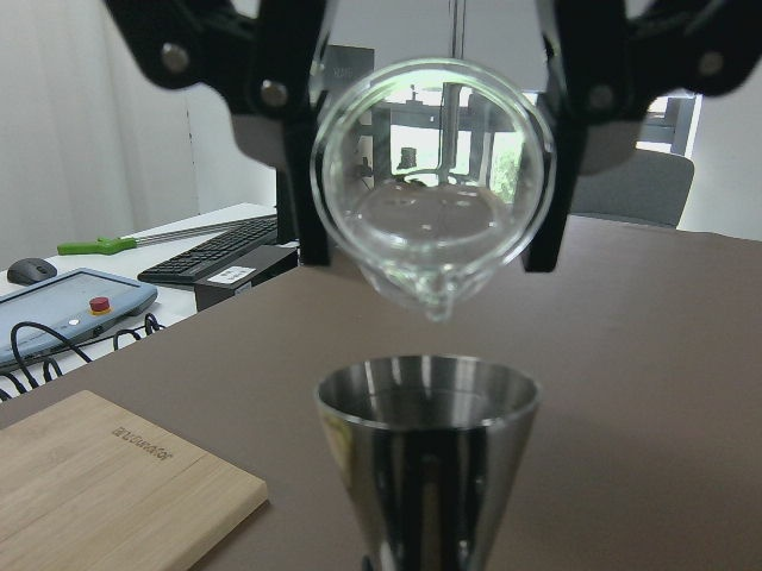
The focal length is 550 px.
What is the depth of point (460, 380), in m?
0.14
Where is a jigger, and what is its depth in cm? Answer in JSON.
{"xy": [428, 457], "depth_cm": 10.6}
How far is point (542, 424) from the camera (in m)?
0.52
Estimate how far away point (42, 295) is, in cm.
96.5
